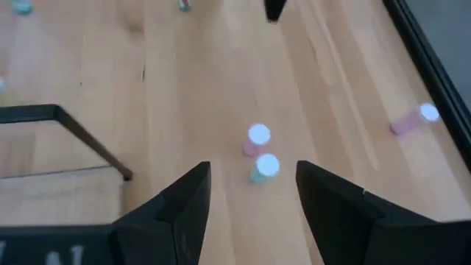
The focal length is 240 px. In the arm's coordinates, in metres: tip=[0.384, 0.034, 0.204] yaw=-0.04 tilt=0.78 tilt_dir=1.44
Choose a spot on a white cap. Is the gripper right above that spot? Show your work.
White cap: pixel (267, 160)
Where the gripper would land: (227, 213)
Offset right in the image ≈ 0.041 m
Offset up in the image ≈ 0.053 m
Image right, in the arm's axes = (cos(yaw), sin(yaw)) = (cos(-0.04), sin(-0.04)) = (0.999, -0.040)
Image up, in the arm's axes = (-sin(yaw), cos(yaw)) = (0.040, 0.999)
Move = offset right × image right + offset up × image up = 0.041 × (0.999, -0.040) + 0.053 × (0.040, 0.999) = (0.043, 0.051) m
Target = tip + move = (0.384, 0.034) + (0.043, 0.051) = (0.427, 0.085) m
Length of the move = √(0.043² + 0.051²) = 0.067 m
Lined up (within 0.02 m)? 0.067 ≥ 0.02, so no
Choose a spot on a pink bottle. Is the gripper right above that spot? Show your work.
Pink bottle: pixel (424, 115)
Where the gripper would land: (227, 213)
Offset right in the image ≈ 0.261 m
Offset up in the image ≈ 0.124 m
Image right, in the arm's axes = (cos(yaw), sin(yaw)) = (cos(-0.04), sin(-0.04)) = (0.999, -0.040)
Image up, in the arm's axes = (-sin(yaw), cos(yaw)) = (0.040, 0.999)
Move = offset right × image right + offset up × image up = 0.261 × (0.999, -0.040) + 0.124 × (0.040, 0.999) = (0.266, 0.113) m
Target = tip + move = (0.384, 0.034) + (0.266, 0.113) = (0.650, 0.147) m
Length of the move = √(0.266² + 0.113²) = 0.289 m
Lined up (within 0.02 m)? 0.289 ≥ 0.02, so no
